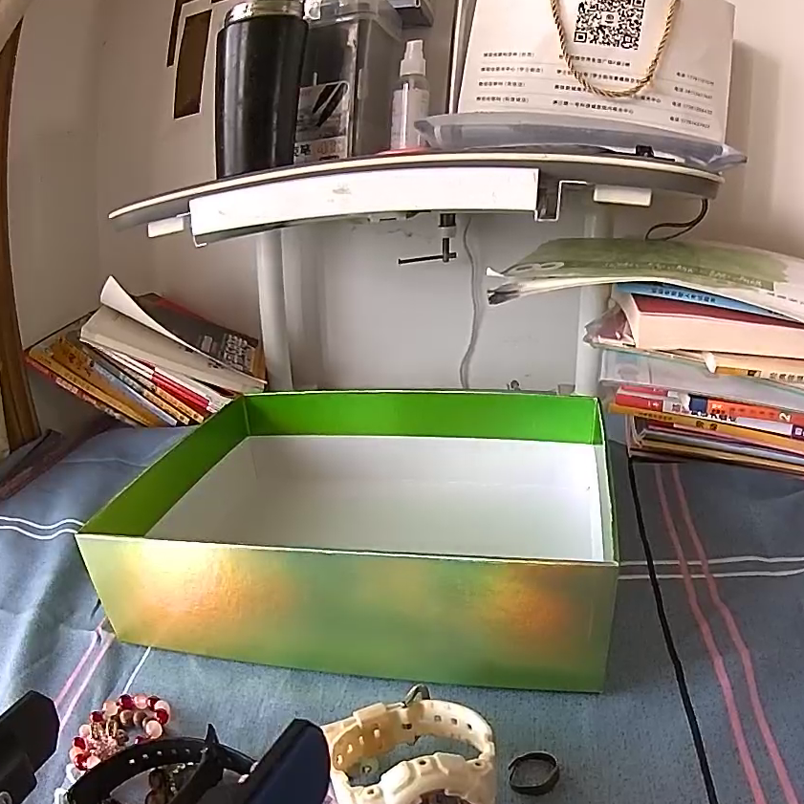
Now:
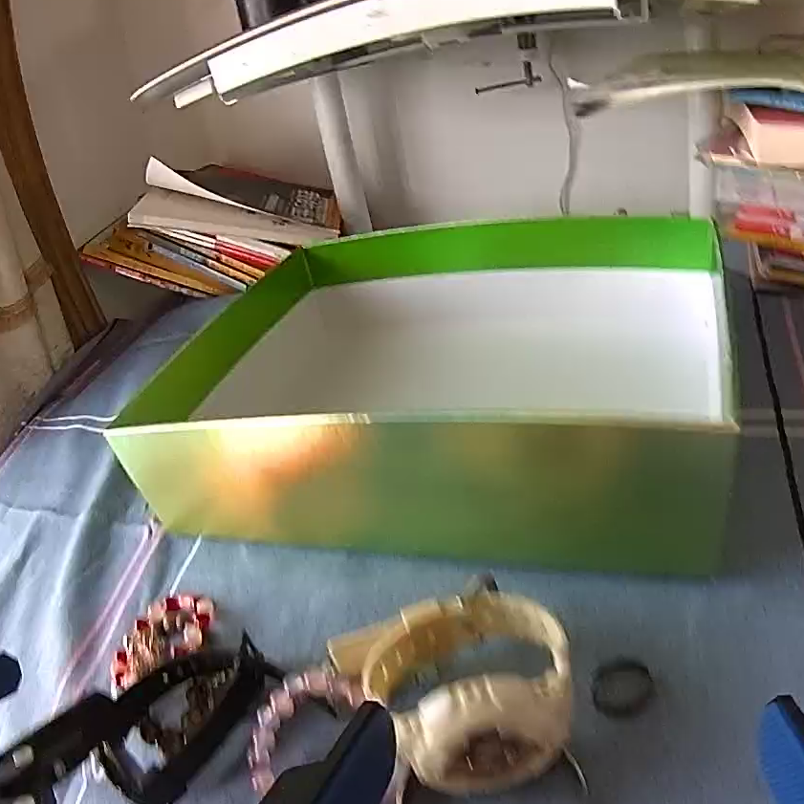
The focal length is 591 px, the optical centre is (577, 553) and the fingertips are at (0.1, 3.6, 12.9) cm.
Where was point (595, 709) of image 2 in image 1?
[512, 790]
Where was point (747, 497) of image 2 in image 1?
[625, 629]
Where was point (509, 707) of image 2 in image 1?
[453, 773]
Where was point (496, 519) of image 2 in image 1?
[419, 643]
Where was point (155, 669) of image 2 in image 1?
[117, 753]
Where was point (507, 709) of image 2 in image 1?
[451, 774]
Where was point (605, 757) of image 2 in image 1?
out of view
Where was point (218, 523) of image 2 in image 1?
[171, 633]
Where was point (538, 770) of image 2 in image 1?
out of view
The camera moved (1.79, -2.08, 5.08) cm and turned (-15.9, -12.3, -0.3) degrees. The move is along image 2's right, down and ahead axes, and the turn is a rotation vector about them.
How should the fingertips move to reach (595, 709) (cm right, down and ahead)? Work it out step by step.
Match in image 1: (512, 790)
Lens distortion: too large to triangulate
Estimated depth ≈ 18.9 cm
Right of the camera = (x − centre x) × depth ÷ focal length = (595 − 577) × 18.9 ÷ 591 = 0.6 cm
Down from the camera = (y − centre y) × depth ÷ focal length = (709 − 553) × 18.9 ÷ 591 = 5.0 cm
Offset = (right, down, depth) − fingertips = (0.6, 5.0, 18.9) − (0.1, 3.6, 12.9) = (0.5, 1.4, 6.0) cm
Between the fingers? no
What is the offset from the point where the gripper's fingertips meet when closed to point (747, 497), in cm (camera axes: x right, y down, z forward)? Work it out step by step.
Match in image 1: (625, 629)
Lens distortion: small
With the camera's turn undone = (625, 629) rotated by (15.9, 12.3, 0.3) degrees = (758, 464)
Shift in y = 464 − 497 = -33 px
Pixels from centre = 464 − 553 = -89 px
Depth = (focal length × move down − pixels from centre × move ahead) ÷ shift = (591 × (-2.08) − (-89) × 5.08) ÷ (-33) = (-1229.28 − (-452.12)) ÷ (-33) = -777.16 ÷ (-33) = 23.6 cm
Right of the camera ≈ 7.0 cm
Down from the camera ≈ -2.3 cm
Offset = (right, down, depth) − fingertips = (7.0, -2.3, 23.6) − (0.1, 3.6, 12.9) = (6.9, -5.9, 10.7) cm
Between the fingers? no
